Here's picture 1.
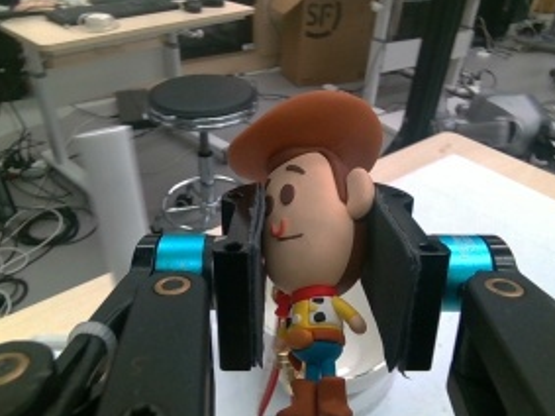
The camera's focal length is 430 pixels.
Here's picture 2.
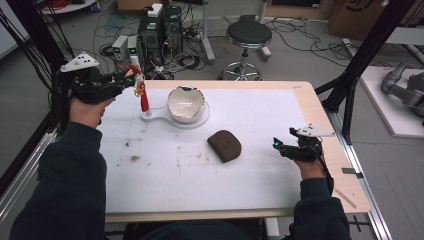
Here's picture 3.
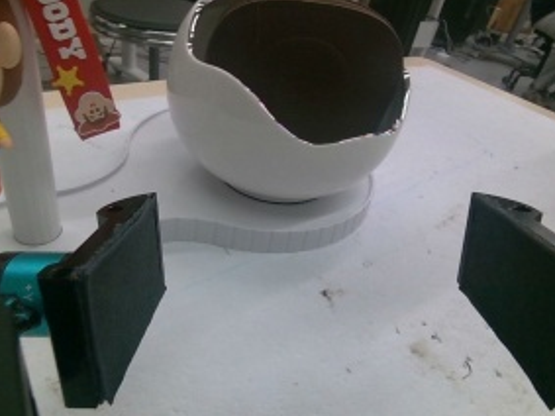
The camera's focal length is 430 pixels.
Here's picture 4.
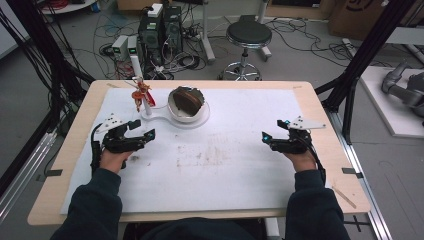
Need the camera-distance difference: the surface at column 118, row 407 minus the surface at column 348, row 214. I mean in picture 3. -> Around -0.1 m, I think.
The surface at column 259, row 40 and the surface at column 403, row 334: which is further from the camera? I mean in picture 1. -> The surface at column 259, row 40 is farther.
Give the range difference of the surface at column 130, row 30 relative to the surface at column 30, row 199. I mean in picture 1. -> Estimated -0.3 m.
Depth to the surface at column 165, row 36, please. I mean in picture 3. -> Estimated at 1.0 m.
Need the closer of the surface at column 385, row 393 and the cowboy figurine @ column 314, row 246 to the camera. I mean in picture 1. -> It looks like the cowboy figurine @ column 314, row 246 is nearer.
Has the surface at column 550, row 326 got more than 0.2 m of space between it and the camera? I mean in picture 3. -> No.
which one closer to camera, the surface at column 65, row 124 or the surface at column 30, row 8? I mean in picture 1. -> Should be the surface at column 30, row 8.
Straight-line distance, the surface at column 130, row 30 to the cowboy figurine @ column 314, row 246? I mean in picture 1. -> Roughly 1.4 m.
